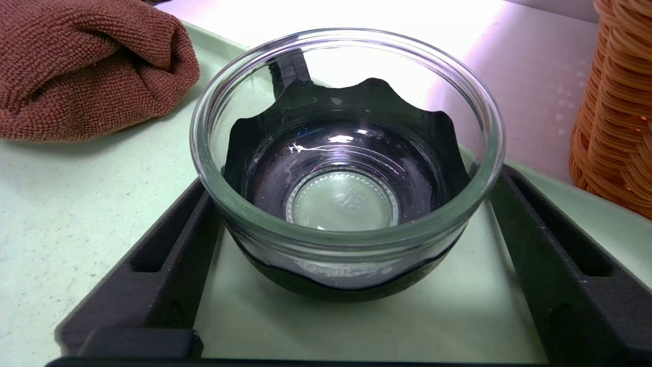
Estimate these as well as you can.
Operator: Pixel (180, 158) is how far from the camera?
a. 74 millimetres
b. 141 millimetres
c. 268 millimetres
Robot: b
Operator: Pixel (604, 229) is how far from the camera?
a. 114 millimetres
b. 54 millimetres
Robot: a
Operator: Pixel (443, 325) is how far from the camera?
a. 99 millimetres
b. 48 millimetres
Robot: a
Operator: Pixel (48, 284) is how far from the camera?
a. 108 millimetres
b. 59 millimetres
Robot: a
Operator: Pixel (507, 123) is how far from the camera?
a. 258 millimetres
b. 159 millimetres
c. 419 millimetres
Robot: b
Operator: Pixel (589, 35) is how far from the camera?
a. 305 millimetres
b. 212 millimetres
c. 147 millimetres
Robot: b
